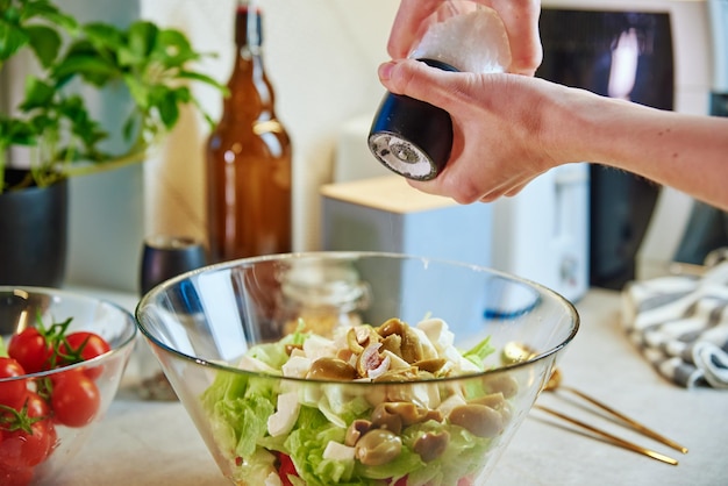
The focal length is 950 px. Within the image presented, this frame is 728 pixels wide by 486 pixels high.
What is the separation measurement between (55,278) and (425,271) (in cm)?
58

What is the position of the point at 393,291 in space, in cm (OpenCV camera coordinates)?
(3, 5, 106)

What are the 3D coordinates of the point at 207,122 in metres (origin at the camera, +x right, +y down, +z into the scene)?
(-0.22, -0.17, 1.36)

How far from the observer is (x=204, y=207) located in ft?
4.85

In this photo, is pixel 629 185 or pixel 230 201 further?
pixel 629 185

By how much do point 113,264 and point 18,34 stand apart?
1.41 feet

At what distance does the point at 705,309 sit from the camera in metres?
1.35

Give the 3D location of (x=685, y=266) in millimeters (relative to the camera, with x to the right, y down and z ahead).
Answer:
(559, 41, 1652)

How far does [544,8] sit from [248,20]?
60 cm

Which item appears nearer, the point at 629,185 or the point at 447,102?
the point at 447,102

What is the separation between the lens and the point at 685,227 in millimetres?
1628

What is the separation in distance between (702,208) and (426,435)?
3.60 ft

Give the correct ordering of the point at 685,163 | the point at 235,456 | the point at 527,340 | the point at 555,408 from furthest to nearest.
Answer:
the point at 555,408 → the point at 527,340 → the point at 235,456 → the point at 685,163

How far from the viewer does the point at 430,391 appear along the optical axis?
2.19 feet

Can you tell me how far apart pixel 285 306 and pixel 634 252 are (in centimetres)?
77

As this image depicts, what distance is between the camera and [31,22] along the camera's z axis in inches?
57.0

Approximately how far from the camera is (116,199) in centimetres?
142

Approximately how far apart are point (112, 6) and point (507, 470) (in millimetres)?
858

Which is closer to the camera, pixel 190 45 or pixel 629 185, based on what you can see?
pixel 190 45

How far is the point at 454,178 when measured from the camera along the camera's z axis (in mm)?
811

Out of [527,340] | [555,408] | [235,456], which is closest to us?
[235,456]

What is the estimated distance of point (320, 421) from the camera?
0.70m

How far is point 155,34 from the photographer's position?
1.22m
